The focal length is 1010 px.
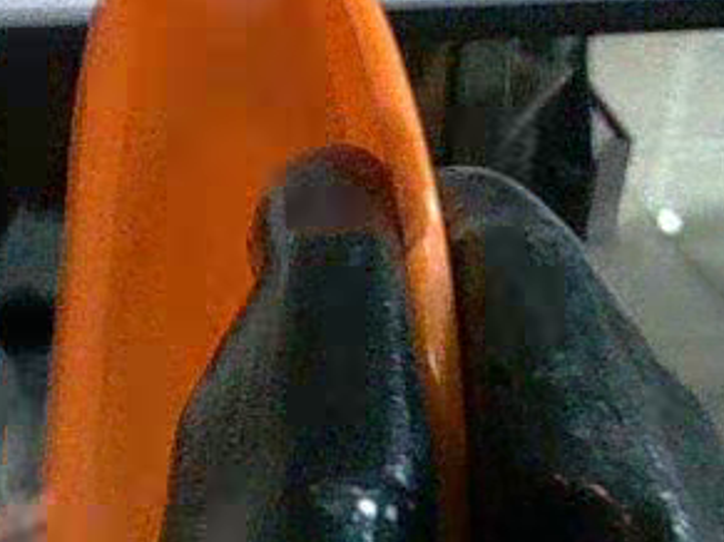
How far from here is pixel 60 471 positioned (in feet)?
0.66

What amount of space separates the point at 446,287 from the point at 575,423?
1.5cm

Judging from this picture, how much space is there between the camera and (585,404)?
64 millimetres

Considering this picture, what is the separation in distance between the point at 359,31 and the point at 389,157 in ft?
0.05

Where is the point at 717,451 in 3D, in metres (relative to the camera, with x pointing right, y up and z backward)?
(0.022, -0.011, -0.066)

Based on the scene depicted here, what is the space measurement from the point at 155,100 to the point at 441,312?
121 mm

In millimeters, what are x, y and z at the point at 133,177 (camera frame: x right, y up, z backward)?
(-43, 18, -188)

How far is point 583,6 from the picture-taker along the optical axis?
17.61 inches

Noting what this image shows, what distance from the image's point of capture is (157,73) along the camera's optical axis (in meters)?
0.18

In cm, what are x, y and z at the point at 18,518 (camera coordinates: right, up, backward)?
(-25.9, -18.4, -77.9)

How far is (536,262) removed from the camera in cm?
7.3

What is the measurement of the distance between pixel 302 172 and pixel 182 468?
2.9 centimetres

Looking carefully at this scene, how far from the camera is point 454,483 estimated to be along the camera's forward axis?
0.224 ft

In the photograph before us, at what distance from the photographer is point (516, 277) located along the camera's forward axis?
72 mm

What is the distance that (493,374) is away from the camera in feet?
0.22

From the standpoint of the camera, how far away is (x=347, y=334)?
0.07 metres
